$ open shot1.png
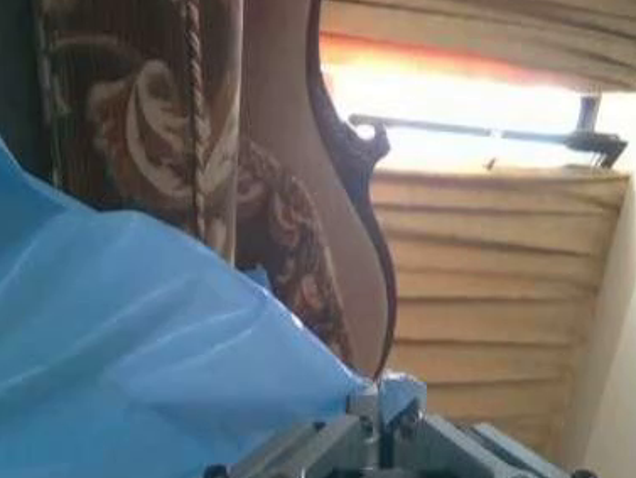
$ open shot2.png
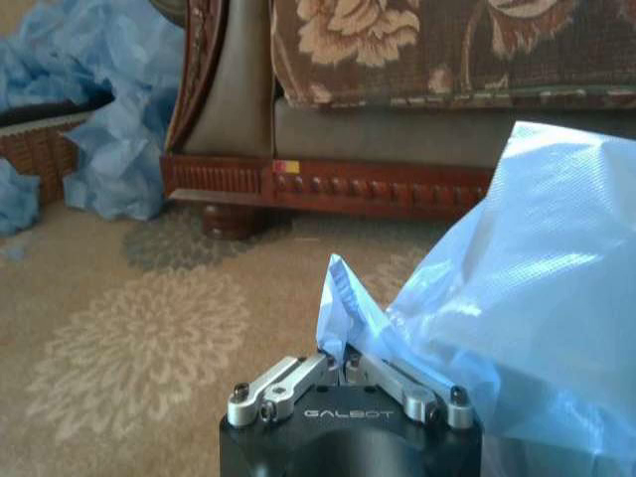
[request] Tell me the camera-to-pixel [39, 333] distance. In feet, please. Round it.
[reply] 2
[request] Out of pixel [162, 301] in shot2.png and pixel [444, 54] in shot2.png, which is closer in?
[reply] pixel [444, 54] in shot2.png
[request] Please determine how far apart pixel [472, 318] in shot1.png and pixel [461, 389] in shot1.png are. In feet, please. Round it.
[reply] 1
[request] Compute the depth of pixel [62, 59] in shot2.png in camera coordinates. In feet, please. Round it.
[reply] 3
